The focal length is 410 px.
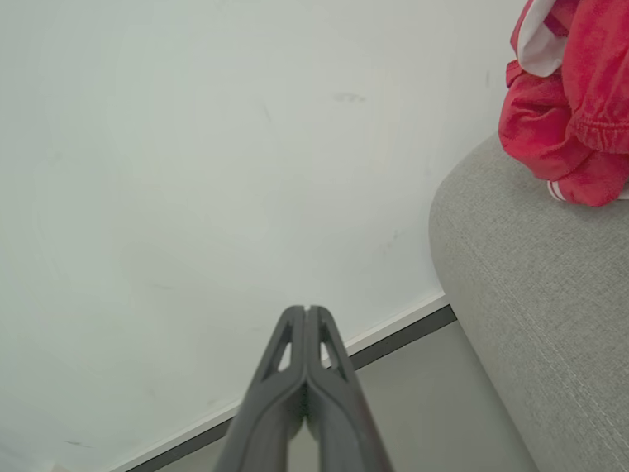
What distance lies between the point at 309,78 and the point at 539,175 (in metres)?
0.349

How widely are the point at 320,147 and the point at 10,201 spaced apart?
0.471 metres

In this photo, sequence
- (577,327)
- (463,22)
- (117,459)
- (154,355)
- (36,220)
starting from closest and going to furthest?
(577,327) → (463,22) → (36,220) → (154,355) → (117,459)

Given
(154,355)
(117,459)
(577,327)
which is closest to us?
(577,327)

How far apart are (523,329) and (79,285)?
0.677 metres

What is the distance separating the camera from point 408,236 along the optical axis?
657mm

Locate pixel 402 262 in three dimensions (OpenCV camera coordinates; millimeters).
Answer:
(146, 45, 679)

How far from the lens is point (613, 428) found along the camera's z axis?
186 mm

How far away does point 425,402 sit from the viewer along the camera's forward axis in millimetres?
634

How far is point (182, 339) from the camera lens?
732mm

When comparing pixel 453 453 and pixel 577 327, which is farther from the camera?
pixel 453 453

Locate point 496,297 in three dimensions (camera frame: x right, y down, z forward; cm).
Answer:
(13.9, 4.7, 30.7)

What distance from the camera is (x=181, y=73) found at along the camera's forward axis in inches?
21.40

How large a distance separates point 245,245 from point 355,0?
361 mm

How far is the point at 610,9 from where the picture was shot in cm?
21.0

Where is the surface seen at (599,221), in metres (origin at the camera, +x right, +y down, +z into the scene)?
(0.181, -0.009, 0.259)

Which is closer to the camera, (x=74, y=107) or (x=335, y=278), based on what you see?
(x=74, y=107)

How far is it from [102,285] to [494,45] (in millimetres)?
684

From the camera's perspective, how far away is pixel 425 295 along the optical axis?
0.709 m

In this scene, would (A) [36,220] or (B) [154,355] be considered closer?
(A) [36,220]

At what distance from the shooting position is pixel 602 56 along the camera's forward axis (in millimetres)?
209

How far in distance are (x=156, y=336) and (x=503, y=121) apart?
2.175ft

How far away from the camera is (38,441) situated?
0.846m
